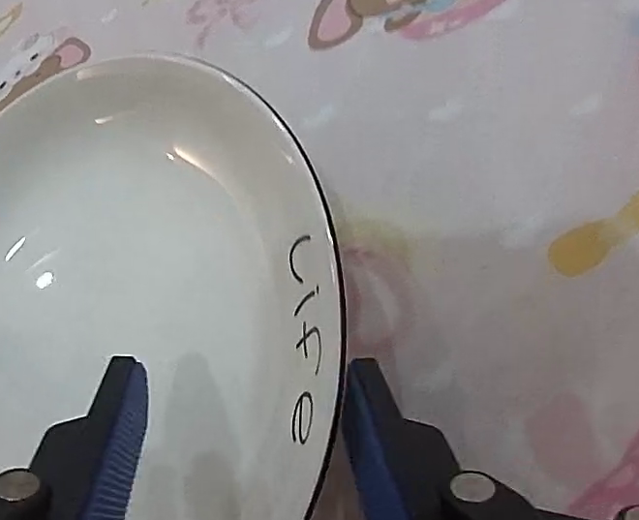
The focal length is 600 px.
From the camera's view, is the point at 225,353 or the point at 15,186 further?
the point at 15,186

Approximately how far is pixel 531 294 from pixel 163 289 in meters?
0.10

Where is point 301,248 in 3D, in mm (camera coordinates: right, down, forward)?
(-4, -3, 132)

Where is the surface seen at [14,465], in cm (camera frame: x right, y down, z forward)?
(-9.9, 7.0, 17.1)

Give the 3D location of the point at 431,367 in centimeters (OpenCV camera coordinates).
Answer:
(2.6, 2.5, 13.6)

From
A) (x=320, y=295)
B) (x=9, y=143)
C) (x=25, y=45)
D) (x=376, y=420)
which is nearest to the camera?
(x=376, y=420)

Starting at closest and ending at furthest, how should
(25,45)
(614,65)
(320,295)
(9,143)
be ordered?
1. (320,295)
2. (614,65)
3. (9,143)
4. (25,45)

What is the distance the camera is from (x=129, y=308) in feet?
0.57

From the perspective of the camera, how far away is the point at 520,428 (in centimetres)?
12.2

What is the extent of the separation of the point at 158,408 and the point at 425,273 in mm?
79

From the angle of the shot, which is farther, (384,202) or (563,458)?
(384,202)

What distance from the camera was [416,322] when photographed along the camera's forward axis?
142 mm

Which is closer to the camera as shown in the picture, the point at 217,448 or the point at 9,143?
the point at 217,448

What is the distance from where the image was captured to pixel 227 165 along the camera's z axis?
165 mm

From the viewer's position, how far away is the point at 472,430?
12.7cm

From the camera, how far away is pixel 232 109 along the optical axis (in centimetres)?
15.4

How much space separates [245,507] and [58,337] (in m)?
0.09

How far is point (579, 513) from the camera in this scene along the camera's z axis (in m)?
0.11

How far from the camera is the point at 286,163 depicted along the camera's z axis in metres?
0.14

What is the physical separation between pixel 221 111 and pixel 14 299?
10.9 cm

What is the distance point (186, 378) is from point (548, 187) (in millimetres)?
106

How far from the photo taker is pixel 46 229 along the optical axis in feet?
0.66

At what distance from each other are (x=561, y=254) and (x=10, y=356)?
0.18 meters
